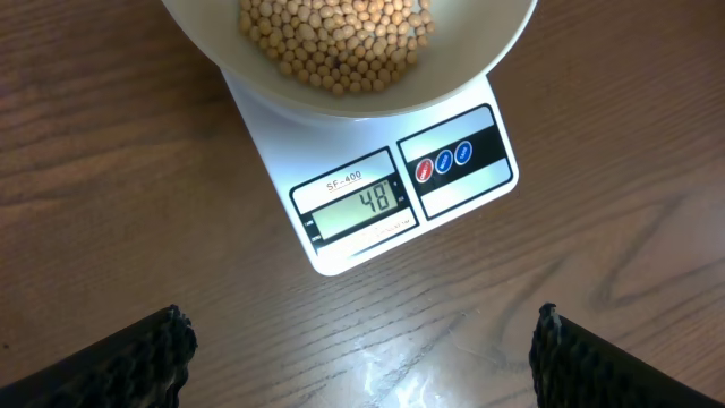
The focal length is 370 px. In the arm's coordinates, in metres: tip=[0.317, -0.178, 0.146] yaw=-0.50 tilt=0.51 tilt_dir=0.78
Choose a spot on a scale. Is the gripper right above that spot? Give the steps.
Scale: at (374, 227)
Spot straight below the gripper: (329, 263)
Offset right in the picture ~ 0.028 m
Offset up in the picture ~ 0.023 m
Picture right, in the arm's axes = (cos(yaw), sin(yaw)) = (cos(-0.50), sin(-0.50)) = (0.878, -0.479)
Picture up, in the arm's axes = (-sin(yaw), cos(yaw)) = (0.479, 0.878)
Move = offset right * picture right + offset up * picture up = 0.028 * (0.878, -0.479) + 0.023 * (0.479, 0.878) = (0.036, 0.007) m
Target = tip + move = (0.317, -0.178) + (0.036, 0.007) = (0.353, -0.171) m
Distance to move = sqrt(0.036**2 + 0.007**2) = 0.037 m
Lined up (within 0.02 m)? 0.037 >= 0.02, so no
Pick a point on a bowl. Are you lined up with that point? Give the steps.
Bowl: at (470, 78)
Spot straight below the gripper: (329, 263)
Offset right in the picture ~ 0.052 m
Offset up in the picture ~ 0.088 m
Picture right, in the arm's axes = (cos(yaw), sin(yaw)) = (cos(-0.50), sin(-0.50)) = (0.878, -0.479)
Picture up, in the arm's axes = (-sin(yaw), cos(yaw)) = (0.479, 0.878)
Move = offset right * picture right + offset up * picture up = 0.052 * (0.878, -0.479) + 0.088 * (0.479, 0.878) = (0.088, 0.052) m
Target = tip + move = (0.317, -0.178) + (0.088, 0.052) = (0.405, -0.126) m
Distance to move = sqrt(0.088**2 + 0.052**2) = 0.102 m
Lined up (within 0.02 m)? 0.102 >= 0.02, so no
